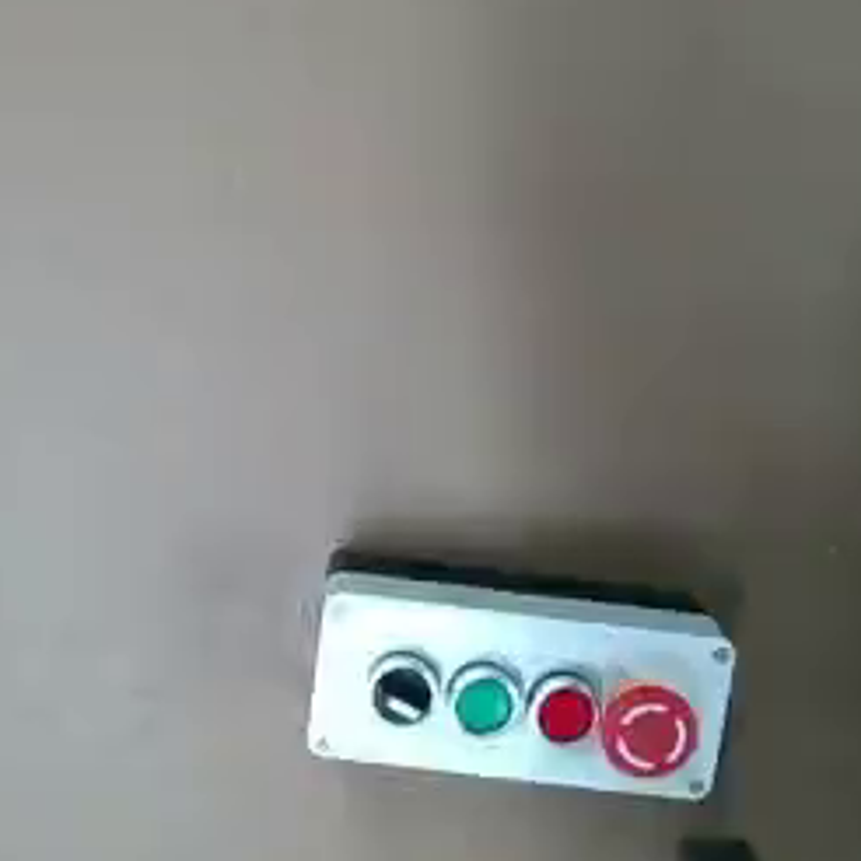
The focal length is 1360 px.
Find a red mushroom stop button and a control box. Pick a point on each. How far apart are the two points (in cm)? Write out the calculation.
Red mushroom stop button: at (645, 722), depth ≈ 54.1 cm
Control box: at (449, 670), depth ≈ 55.4 cm
Offset in the image plane ≈ 7.9 cm
Depth offset = 55.4 - 54.1 = 1.3 cm
Distance = √(offset in the image plane² + depth offset²) = √(7.9² + 1.3²) = 8.0 cm
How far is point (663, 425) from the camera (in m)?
0.608
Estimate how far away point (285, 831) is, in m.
0.638
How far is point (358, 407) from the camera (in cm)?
60.6
